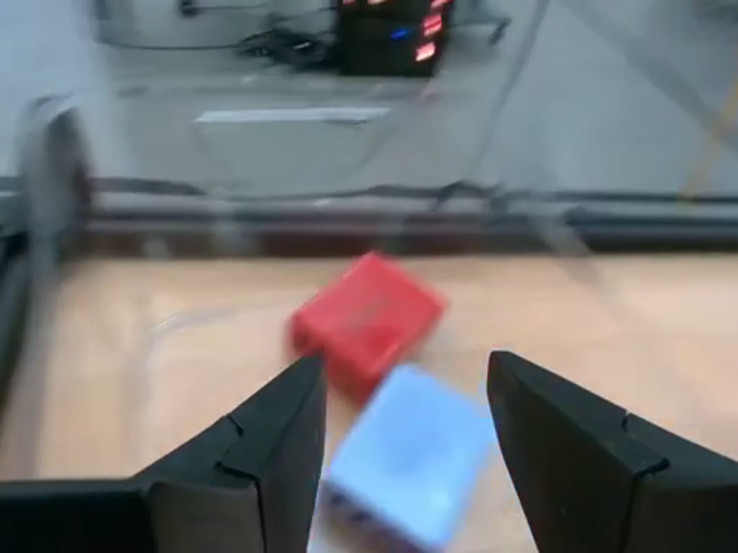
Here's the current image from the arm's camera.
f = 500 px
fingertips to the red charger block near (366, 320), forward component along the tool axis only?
10.0 cm or so.
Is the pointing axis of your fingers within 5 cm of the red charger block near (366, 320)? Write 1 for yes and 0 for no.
1
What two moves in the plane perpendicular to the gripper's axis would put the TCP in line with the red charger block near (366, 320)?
It's 0.7 cm to the left and 3.3 cm down.
